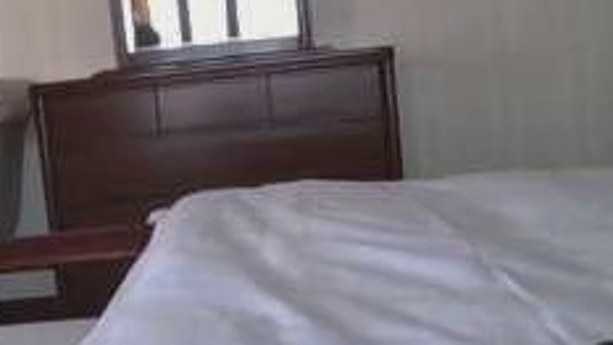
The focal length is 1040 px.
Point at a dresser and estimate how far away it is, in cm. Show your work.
Position in the image: (130, 135)
Endpoints: (40, 154), (396, 119)
Apparent size = sqrt((396 - 40)^2 + (154 - 119)^2) = 358 px
Real size ≈ 115.2 cm
Distance = focal length * real size / apparent size = 1040 * 115.2 / 358 = 334.7 cm
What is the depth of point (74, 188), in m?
3.389
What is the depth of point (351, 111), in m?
3.307
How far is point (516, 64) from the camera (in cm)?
371.9
